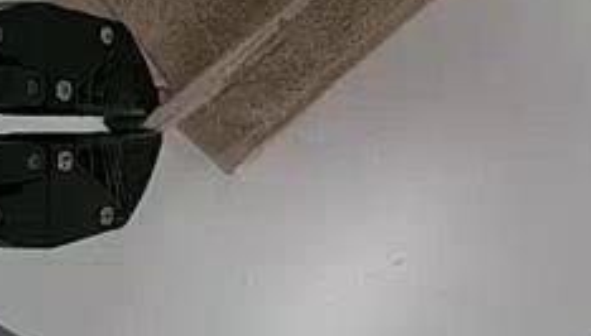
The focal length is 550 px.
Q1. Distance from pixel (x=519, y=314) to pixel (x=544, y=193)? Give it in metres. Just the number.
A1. 0.083

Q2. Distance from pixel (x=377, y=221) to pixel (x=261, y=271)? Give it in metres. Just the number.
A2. 0.069

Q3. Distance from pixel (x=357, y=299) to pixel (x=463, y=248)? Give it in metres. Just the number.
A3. 0.069

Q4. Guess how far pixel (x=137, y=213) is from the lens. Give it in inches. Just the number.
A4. 11.2

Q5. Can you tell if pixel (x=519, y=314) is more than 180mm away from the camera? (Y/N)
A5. Y

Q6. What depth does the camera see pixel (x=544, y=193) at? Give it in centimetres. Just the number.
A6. 31.3

